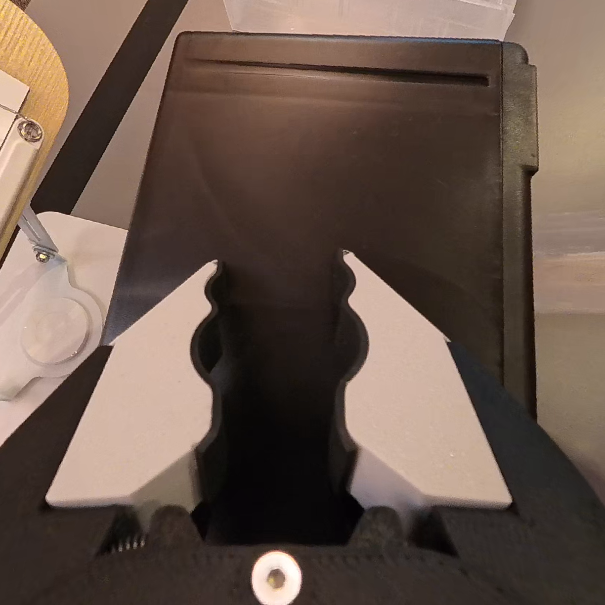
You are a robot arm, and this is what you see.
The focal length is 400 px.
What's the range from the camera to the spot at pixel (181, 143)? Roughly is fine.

The spot at pixel (181, 143) lies at roughly 7 in from the camera.

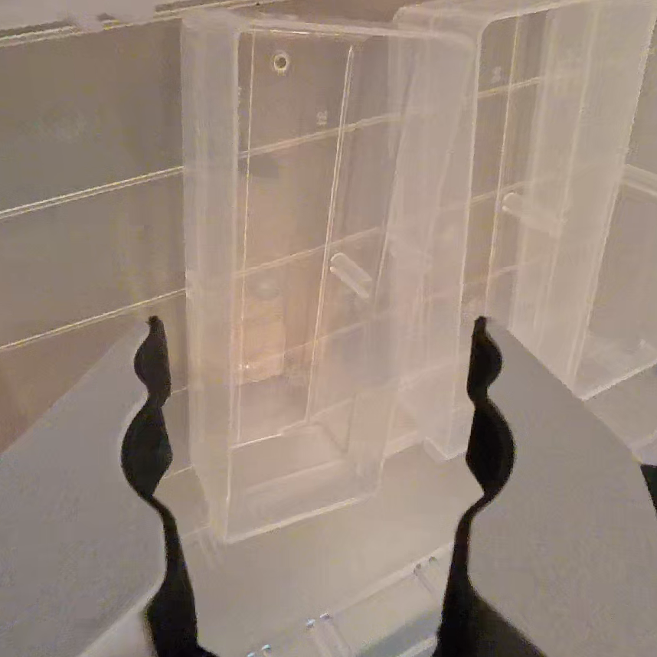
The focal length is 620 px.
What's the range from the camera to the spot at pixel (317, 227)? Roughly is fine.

The spot at pixel (317, 227) lies at roughly 8 in from the camera.

